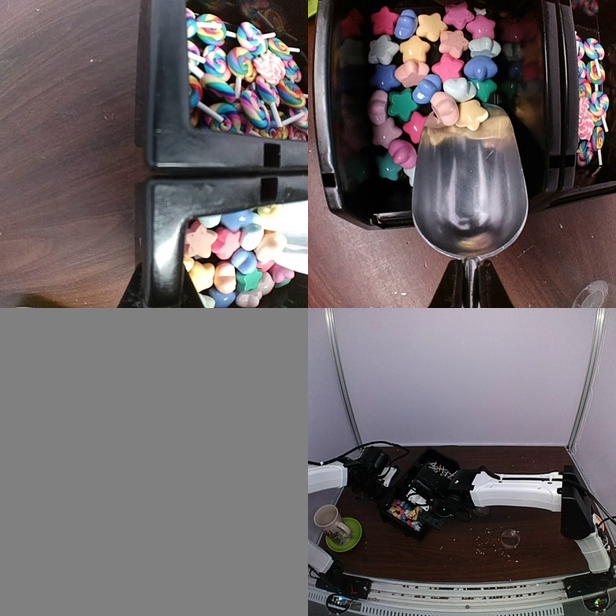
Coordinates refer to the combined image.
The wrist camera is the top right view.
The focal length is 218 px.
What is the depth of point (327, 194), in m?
0.091
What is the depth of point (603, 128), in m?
0.193
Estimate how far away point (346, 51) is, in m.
0.098
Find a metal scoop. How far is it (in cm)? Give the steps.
Pixel: (470, 186)
Opposite edges: (414, 220), (527, 195)
Span in pixels = √((527 - 414)² + (220 - 195)²) = 116 px
Actual span ≈ 5.7 cm
Depth = focal length × actual span / span in pixels = 218 × 5.7 / 116 = 10.7 cm
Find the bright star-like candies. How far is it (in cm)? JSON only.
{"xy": [450, 66], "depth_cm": 14.5}
